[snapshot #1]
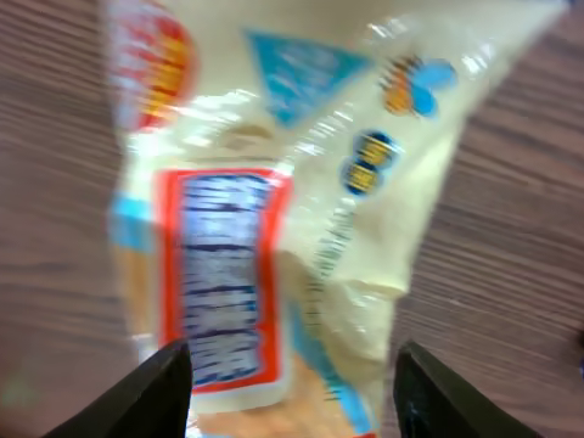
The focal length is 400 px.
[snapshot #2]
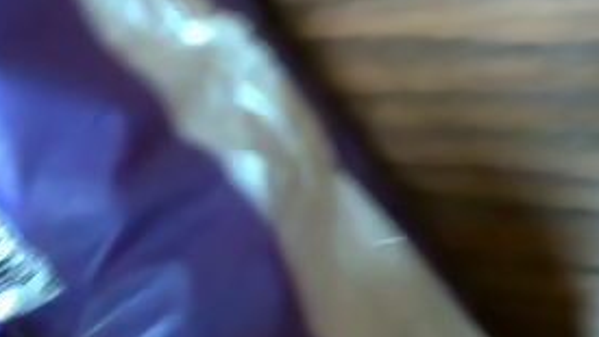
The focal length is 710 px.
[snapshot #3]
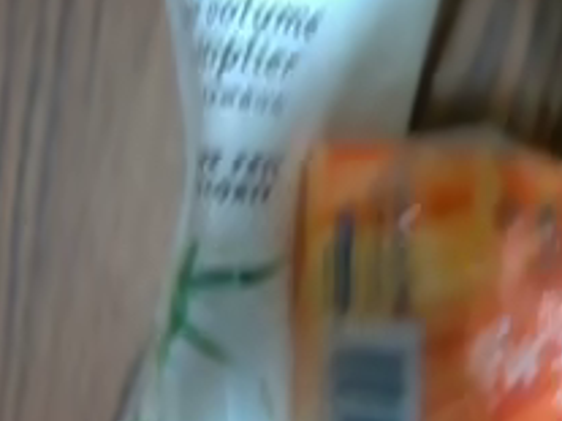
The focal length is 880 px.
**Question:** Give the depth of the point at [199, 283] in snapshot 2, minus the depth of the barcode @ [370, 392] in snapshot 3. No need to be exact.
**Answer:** -3 cm

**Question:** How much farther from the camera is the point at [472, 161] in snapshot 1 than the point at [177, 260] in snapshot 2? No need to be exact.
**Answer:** 6 cm

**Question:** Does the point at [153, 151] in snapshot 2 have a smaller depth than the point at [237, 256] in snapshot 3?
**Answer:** yes

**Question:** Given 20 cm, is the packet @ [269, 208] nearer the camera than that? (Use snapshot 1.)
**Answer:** yes

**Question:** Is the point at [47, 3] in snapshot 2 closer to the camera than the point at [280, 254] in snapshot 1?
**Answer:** yes

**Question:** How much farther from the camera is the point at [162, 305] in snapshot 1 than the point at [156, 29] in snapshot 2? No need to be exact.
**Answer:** 3 cm

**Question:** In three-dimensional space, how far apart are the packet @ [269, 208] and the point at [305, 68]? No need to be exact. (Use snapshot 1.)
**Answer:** approximately 5 cm

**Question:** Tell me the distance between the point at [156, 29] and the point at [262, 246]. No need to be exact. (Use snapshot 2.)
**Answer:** approximately 3 cm

